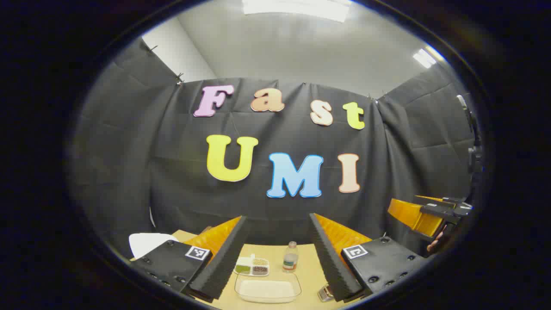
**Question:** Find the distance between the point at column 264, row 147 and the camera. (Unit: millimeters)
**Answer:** ~894 mm

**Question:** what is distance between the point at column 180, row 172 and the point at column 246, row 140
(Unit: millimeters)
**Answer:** ~546 mm

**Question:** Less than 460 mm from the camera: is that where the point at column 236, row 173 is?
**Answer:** no

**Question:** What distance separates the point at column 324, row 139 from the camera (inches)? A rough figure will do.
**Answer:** ~36 in

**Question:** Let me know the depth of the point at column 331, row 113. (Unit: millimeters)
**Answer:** ~955 mm

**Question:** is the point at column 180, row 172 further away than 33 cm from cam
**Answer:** yes

